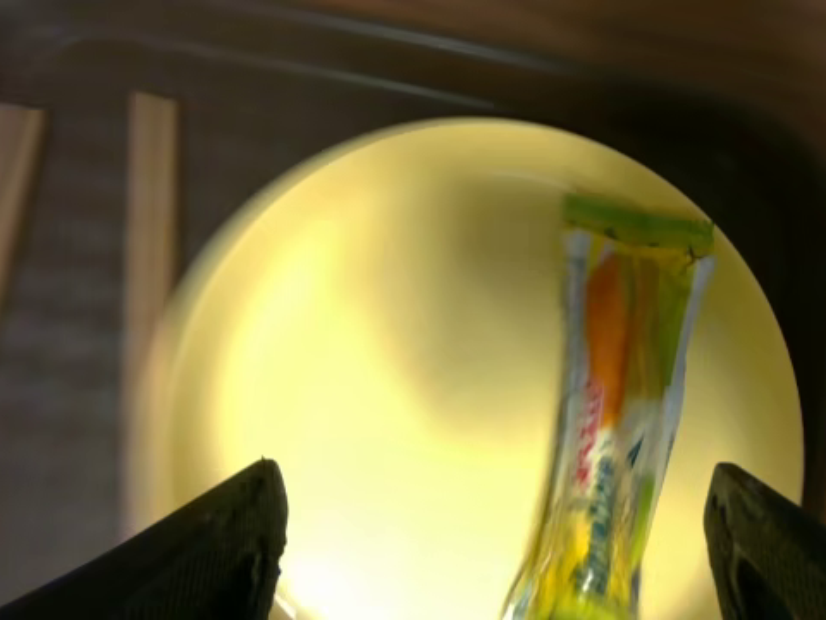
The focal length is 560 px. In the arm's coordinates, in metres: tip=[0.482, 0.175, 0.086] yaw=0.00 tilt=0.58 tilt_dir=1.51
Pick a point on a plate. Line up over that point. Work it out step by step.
Plate: pixel (358, 347)
Where the gripper would land: (480, 456)
Offset right in the picture ~ -0.039 m
Offset up in the picture ~ 0.034 m
Picture right, in the arm's axes = (cos(yaw), sin(yaw)) = (cos(0.00), sin(0.00)) = (1.000, 0.000)
Picture up, in the arm's axes = (-sin(yaw), cos(yaw)) = (0.000, 1.000)
Move = offset right * picture right + offset up * picture up = -0.039 * (1.000, 0.000) + 0.034 * (0.000, 1.000) = (-0.039, 0.034) m
New position = tip + move = (0.482, 0.175) + (-0.039, 0.034) = (0.443, 0.209) m
Distance to move = sqrt((-0.039)**2 + 0.034**2) = 0.052 m
Already lined up (within 0.02 m)? 0.052 >= 0.02, so no
